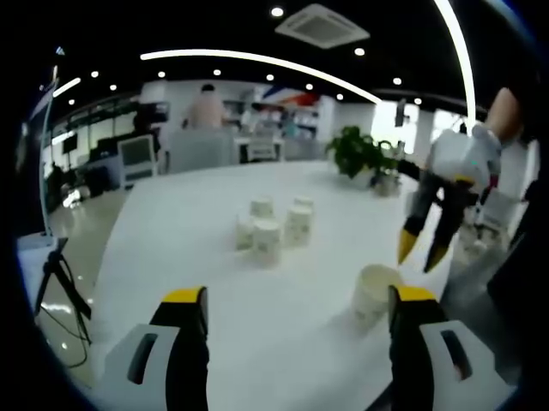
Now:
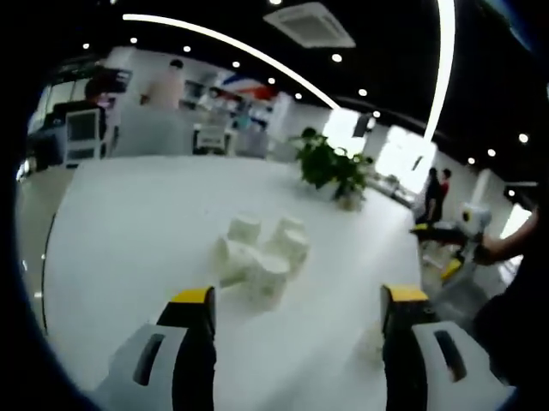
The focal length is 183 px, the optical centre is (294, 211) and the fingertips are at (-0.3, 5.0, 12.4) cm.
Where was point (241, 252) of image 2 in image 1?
[248, 221]
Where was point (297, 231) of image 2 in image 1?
[303, 206]
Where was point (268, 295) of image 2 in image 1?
[264, 253]
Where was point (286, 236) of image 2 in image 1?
[291, 210]
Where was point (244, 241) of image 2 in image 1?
[254, 216]
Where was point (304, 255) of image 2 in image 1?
[308, 224]
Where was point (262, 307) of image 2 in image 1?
[263, 267]
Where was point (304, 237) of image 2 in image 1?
[308, 210]
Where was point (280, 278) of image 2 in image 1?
[272, 237]
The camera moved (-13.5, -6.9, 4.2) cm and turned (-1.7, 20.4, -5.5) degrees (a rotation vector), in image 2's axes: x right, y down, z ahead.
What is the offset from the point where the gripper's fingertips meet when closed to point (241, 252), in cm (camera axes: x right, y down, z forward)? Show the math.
In image 1: (248, 221)
Lens distortion: small
Corrected for the turn = (248, 221) rotated by (1.7, -20.4, 5.5) degrees = (168, 208)
Disparity in x = 168 − 241 = -73 px
Pixels from centre = 168 − 294 = -126 px
Depth = (focal length × move right − pixels from centre × move ahead) / disparity = (183 × (-13.5) − (-126) × 4.2) / (-73) = (-2470.5 − (-529.2)) / (-73) = -1941.3 / (-73) = 26.6 cm
Right of the camera ≈ -8.1 cm
Down from the camera ≈ 6.3 cm
Offset = (right, down, depth) − fingertips = (-8.1, 6.3, 26.6) − (-0.3, 5.0, 12.4) = (-7.8, 1.3, 14.2) cm
If I closed now, would that point be between the fingertips? no
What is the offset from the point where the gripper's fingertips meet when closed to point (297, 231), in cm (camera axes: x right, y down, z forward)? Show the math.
In image 1: (303, 206)
Lens distortion: small
Corrected for the turn = (303, 206) rotated by (1.7, -20.4, 5.5) degrees = (237, 198)
Disparity in x = 237 − 297 = -60 px
Pixels from centre = 237 − 294 = -57 px
Depth = (focal length × move right − pixels from centre × move ahead) / disparity = (183 × (-13.5) − (-57) × 4.2) / (-60) = (-2470.5 − (-239.4)) / (-60) = -2231.1 / (-60) = 37.2 cm
Right of the camera = (x − centre x) × depth / focal length = (297 − 294) × 37.2 / 183 = 0.6 cm
Down from the camera = (y − centre y) × depth / focal length = (231 − 211) × 37.2 / 183 = 4.1 cm
Offset = (right, down, depth) − fingertips = (0.6, 4.1, 37.2) − (-0.3, 5.0, 12.4) = (0.9, -0.9, 24.8) cm
If I closed now, would that point be between the fingertips? no
